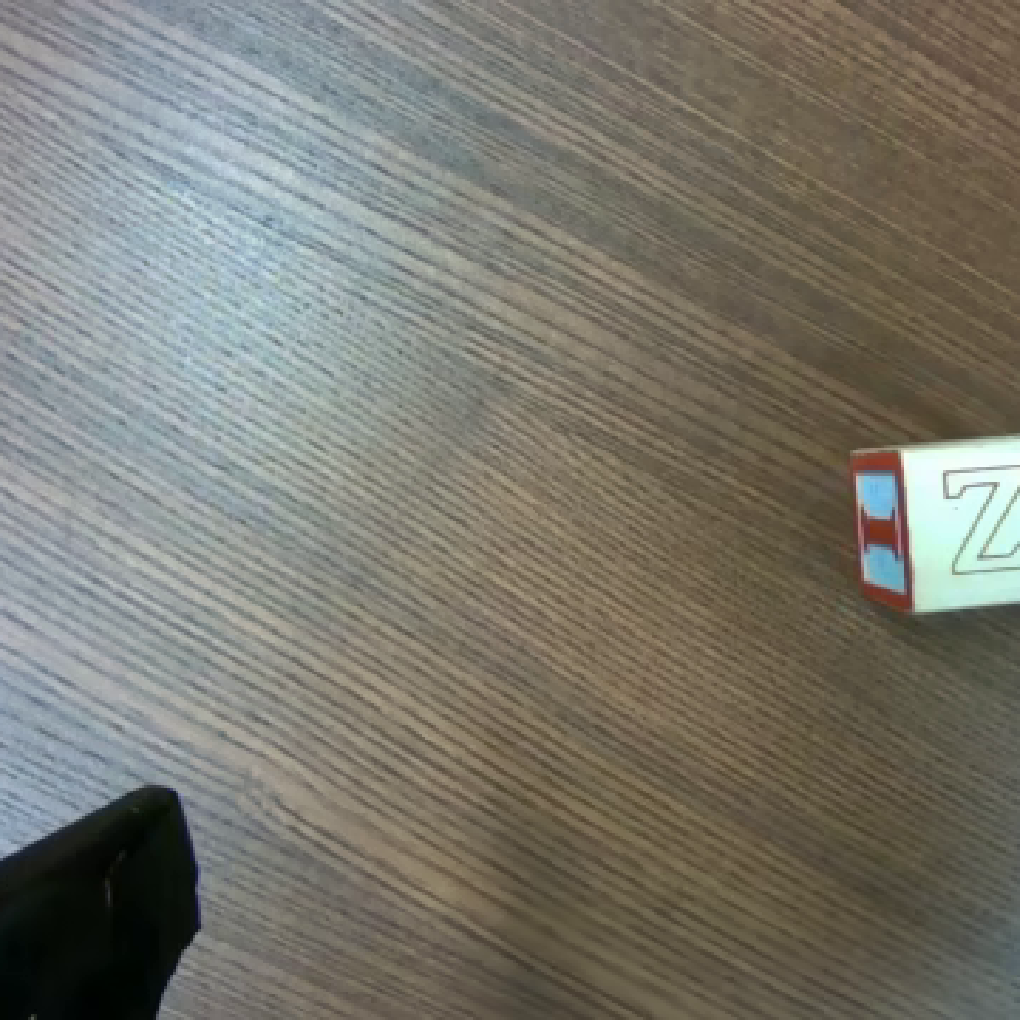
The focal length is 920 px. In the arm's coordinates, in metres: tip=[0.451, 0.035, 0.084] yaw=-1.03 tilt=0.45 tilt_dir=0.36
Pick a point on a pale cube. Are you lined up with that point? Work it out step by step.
Pale cube: pixel (961, 500)
Going straight down, the gripper lands at: (602, 668)
Offset right in the picture ≈ 0.062 m
Offset up in the picture ≈ 0.036 m
Picture right, in the arm's axes = (cos(yaw), sin(yaw)) = (cos(-1.03), sin(-1.03)) = (0.515, -0.857)
Picture up, in the arm's axes = (-sin(yaw), cos(yaw)) = (0.857, 0.515)
Move = offset right · picture right + offset up · picture up = 0.062 · (0.515, -0.857) + 0.036 · (0.857, 0.515) = (0.063, -0.035) m
Goal = tip + move = (0.451, 0.035) + (0.063, -0.035) = (0.514, 0.000) m
Distance to move = √(0.063² + (-0.035)²) = 0.072 m
Lined up (within 0.02 m)? 0.072 ≥ 0.02, so no
